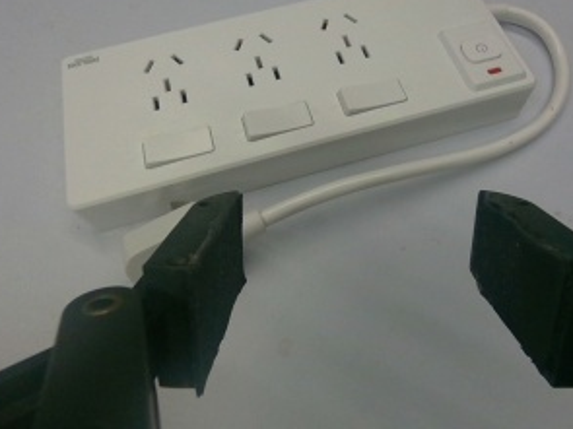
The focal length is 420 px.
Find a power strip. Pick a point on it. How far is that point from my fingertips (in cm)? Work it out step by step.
Where the fingertips would meet: at (352, 228), depth ≈ 11.2 cm
Power strip: at (247, 101), depth ≈ 19.3 cm
Forward = object depth - fingertip depth = 19.3 - 11.2 = 8.1 cm
Right of the fingertips ≈ -4.2 cm
Down from the fingertips ≈ -5.2 cm
Total distance = sqrt(forward^2 + right^2 + down^2) = sqrt(8.1^2 + (-4.2)^2 + (-5.2)^2) = 10.5 cm
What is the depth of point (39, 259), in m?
0.19
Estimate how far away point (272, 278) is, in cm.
17.7
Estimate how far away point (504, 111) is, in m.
0.21
